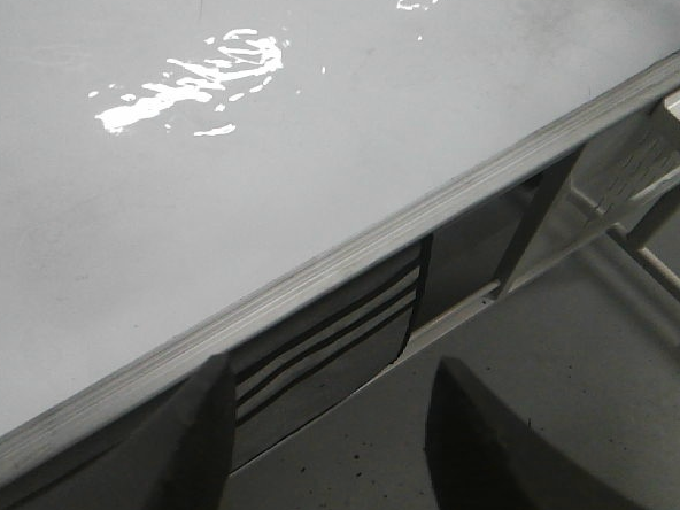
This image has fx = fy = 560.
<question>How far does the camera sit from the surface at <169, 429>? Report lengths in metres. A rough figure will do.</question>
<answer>Roughly 0.08 metres from the viewpoint.</answer>
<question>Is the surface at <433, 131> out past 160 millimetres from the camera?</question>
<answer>yep</answer>
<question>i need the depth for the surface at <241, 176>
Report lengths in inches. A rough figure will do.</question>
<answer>Estimated at 10 inches.</answer>
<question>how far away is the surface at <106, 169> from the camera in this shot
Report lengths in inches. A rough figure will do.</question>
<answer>Close to 9 inches.</answer>
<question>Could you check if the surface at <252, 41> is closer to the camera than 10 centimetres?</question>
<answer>nope</answer>
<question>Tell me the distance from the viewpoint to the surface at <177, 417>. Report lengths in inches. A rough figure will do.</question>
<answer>About 3 inches from the camera.</answer>
